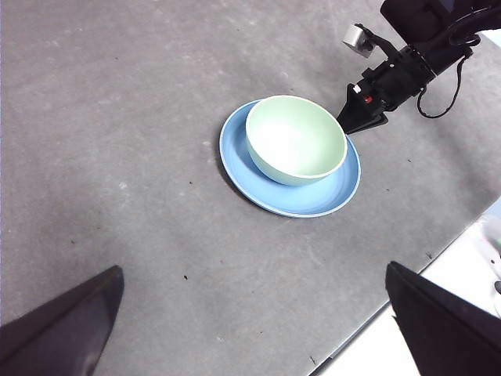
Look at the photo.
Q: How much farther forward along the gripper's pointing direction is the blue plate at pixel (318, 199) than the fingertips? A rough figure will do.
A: 13 inches.
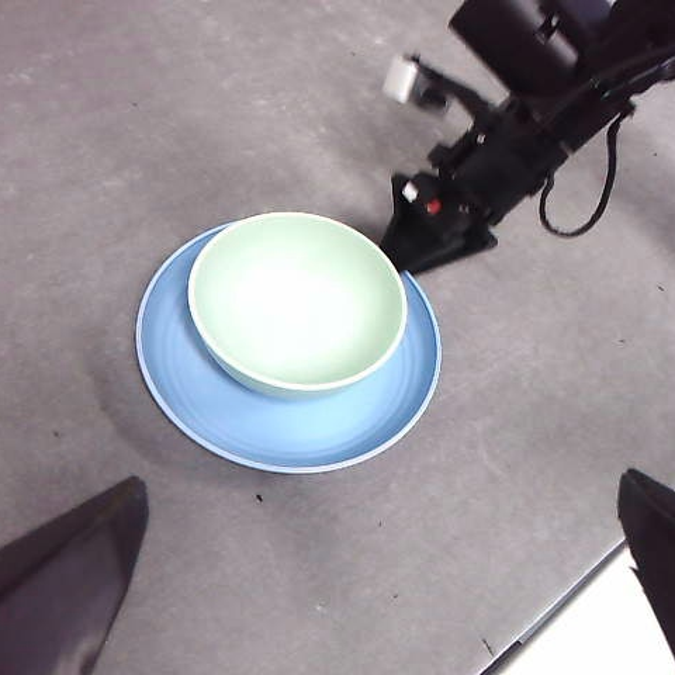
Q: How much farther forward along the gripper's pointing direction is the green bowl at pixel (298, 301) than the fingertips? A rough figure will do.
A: 13 inches.
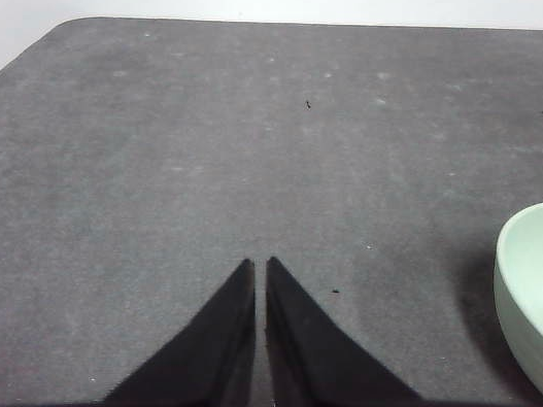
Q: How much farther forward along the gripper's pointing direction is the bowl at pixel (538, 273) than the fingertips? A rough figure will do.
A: 5 inches.
